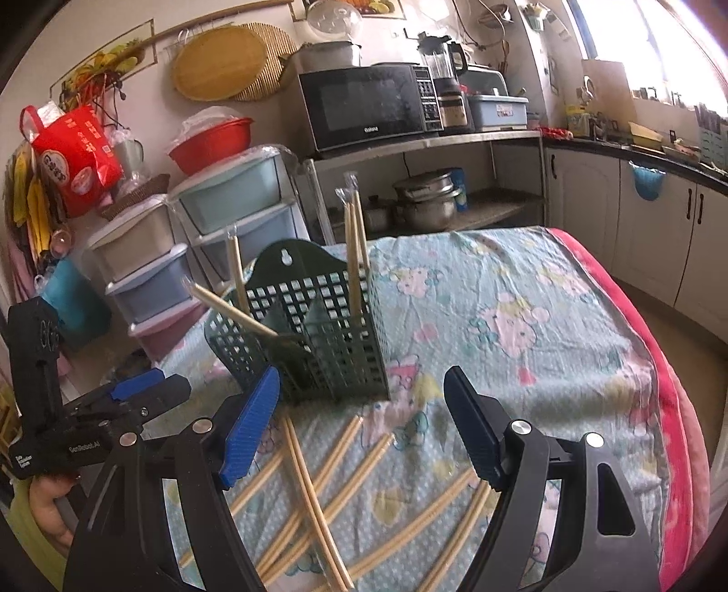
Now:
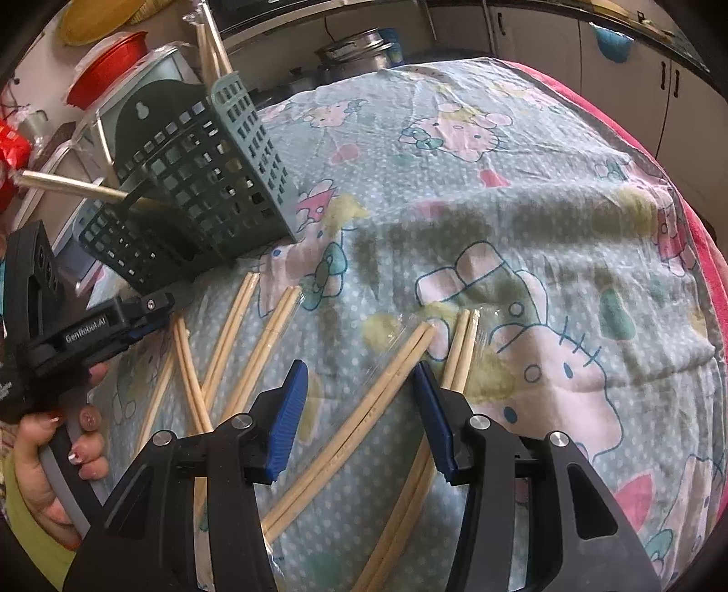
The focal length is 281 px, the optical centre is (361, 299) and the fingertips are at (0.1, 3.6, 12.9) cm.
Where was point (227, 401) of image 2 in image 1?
[332, 496]
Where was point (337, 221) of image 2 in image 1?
[424, 397]
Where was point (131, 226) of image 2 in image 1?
[267, 353]
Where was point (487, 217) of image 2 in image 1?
[516, 409]
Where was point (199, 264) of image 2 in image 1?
[310, 394]
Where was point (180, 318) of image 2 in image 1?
[292, 430]
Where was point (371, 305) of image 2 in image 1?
[439, 454]
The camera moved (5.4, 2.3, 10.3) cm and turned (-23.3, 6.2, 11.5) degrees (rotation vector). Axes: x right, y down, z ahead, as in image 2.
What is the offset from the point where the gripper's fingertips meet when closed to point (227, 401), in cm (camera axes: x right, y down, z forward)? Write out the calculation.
Same point in image 1: (332, 496)
Lens distortion: too large to triangulate
Estimated depth ≈ 13.9 cm
Right of the camera ≈ -7.7 cm
Down from the camera ≈ 5.8 cm
Offset = (right, down, depth) - fingertips = (-7.7, 5.8, 13.9) - (0.1, 3.6, 12.9) = (-7.8, 2.2, 1.0) cm
If I closed now, would that point be between the fingertips? no
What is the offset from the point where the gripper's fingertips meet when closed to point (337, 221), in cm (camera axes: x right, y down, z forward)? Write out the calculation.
Same point in image 1: (424, 397)
Lens distortion: too large to triangulate
Estimated depth ≈ 17.5 cm
Right of the camera ≈ -1.6 cm
Down from the camera ≈ -5.0 cm
Offset = (right, down, depth) - fingertips = (-1.6, -5.0, 17.5) - (0.1, 3.6, 12.9) = (-1.7, -8.6, 4.6) cm
If I closed now, would that point be between the fingertips? no
